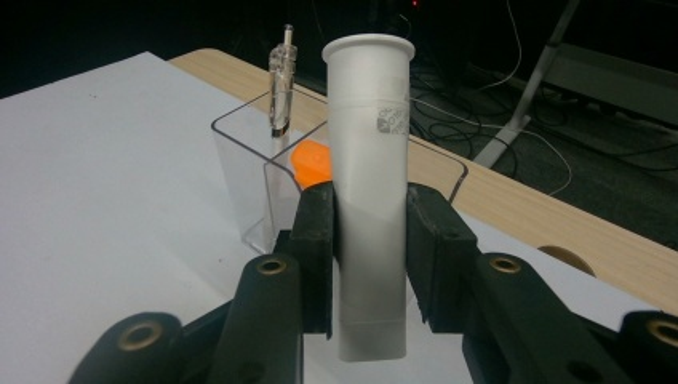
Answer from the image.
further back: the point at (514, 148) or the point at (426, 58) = the point at (426, 58)
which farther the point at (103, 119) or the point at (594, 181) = the point at (594, 181)
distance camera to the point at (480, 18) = 4.1 feet
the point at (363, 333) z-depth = 0.3 feet
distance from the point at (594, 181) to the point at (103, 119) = 5.0 feet
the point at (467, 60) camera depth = 4.5 feet
